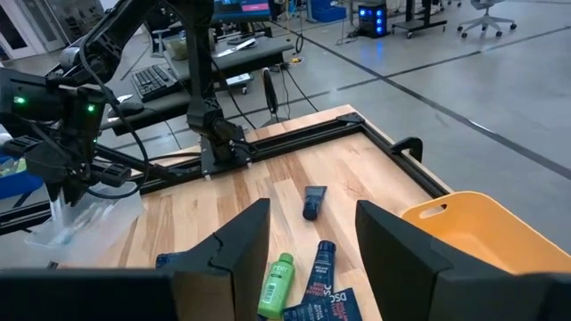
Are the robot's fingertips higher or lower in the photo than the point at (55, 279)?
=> higher
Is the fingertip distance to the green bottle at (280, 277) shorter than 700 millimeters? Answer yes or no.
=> yes
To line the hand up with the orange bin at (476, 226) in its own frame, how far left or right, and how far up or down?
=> right by 27.9 centimeters, then down by 19.0 centimeters
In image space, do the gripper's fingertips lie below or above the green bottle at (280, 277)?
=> above
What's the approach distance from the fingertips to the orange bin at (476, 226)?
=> ~28.1 centimeters
